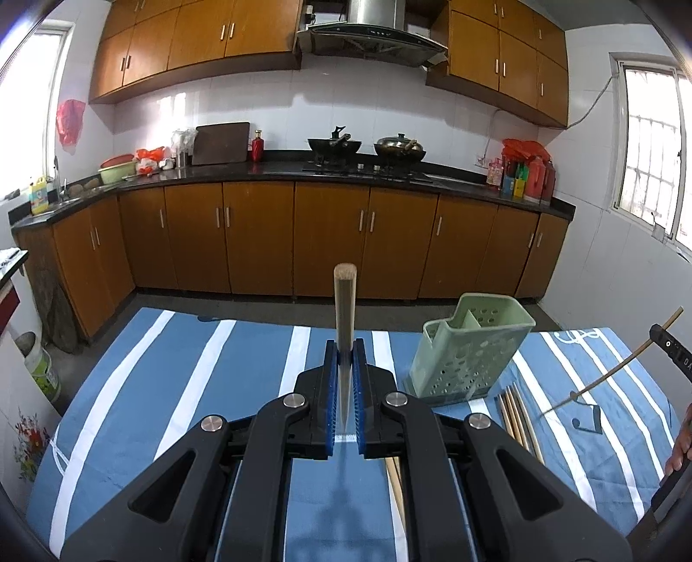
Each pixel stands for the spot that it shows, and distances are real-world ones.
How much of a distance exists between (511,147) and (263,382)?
220.7 cm

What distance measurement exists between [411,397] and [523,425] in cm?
34.7

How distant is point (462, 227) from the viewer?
1.411 metres

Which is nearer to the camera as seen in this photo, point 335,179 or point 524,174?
point 335,179

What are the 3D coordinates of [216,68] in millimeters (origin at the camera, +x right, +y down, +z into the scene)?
(-810, -1344, 1135)

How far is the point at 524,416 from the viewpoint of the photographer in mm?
285

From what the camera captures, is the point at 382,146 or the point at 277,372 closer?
the point at 277,372

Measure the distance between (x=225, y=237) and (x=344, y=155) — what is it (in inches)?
31.49

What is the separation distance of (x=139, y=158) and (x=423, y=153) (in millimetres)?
1975

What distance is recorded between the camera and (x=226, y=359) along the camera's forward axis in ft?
1.161

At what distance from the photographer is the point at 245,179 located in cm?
119.6

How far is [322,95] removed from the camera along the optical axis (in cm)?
147.5

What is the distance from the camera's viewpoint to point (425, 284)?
1.587 metres

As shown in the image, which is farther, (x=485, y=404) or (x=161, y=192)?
(x=161, y=192)

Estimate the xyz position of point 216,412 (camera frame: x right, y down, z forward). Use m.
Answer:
(-0.158, 0.162, 0.274)

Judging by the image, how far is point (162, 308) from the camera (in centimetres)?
135.6

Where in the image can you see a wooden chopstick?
(345, 303)

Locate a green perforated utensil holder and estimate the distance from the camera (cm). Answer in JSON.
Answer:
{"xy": [469, 355], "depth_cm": 26.8}

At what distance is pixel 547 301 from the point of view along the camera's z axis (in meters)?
1.687
